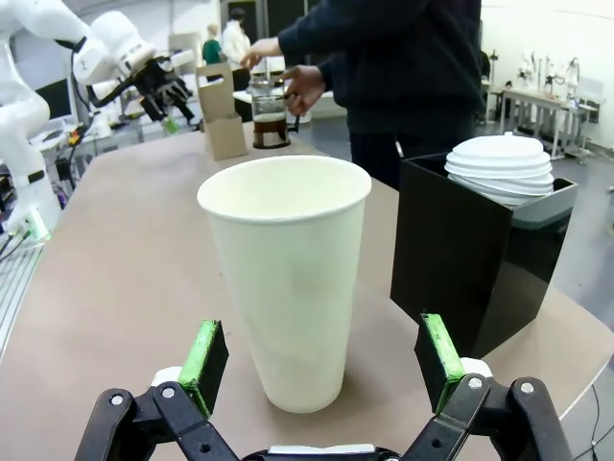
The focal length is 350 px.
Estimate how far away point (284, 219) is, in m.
0.140
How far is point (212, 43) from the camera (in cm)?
433.4
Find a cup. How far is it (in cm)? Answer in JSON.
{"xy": [285, 279], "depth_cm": 15.9}
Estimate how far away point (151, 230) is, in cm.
49.8
